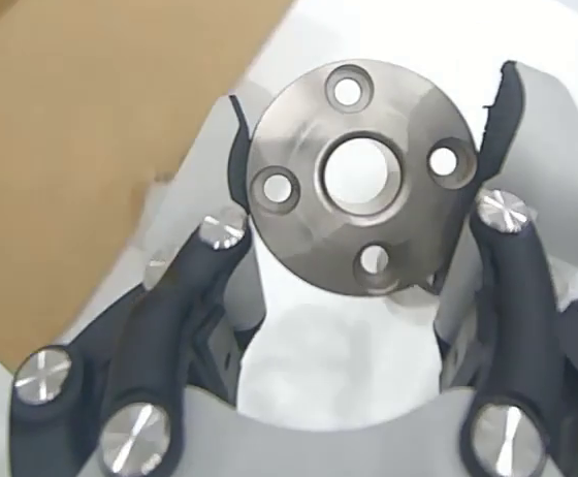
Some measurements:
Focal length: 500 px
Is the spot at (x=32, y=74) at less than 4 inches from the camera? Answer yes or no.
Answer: No
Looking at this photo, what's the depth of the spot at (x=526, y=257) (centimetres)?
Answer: About 8 centimetres
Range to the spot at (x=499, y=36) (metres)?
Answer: About 0.40 metres
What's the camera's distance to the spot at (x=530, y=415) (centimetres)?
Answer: About 6 centimetres
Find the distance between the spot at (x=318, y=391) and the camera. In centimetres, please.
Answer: About 35 centimetres
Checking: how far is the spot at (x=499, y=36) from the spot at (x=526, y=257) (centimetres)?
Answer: About 40 centimetres
